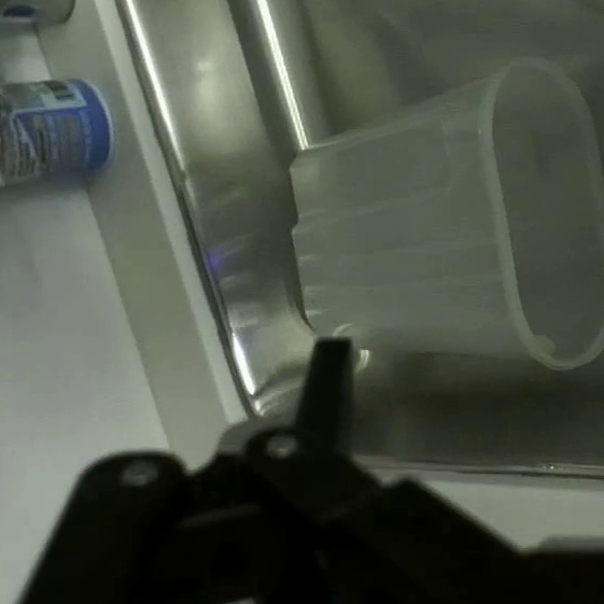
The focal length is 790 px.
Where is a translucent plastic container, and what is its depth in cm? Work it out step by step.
Position in the image: (453, 236)
Edge pixels: (430, 99), (471, 353)
Apparent span = sqrt((471 - 430)^2 + (353 - 99)^2) = 257 px
Actual span: about 14.9 cm
Distance = focal length * actual span / apparent span = 790 * 14.9 / 257 = 45.8 cm
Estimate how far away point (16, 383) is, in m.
0.54
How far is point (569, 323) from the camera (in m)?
0.47
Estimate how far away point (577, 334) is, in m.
0.47
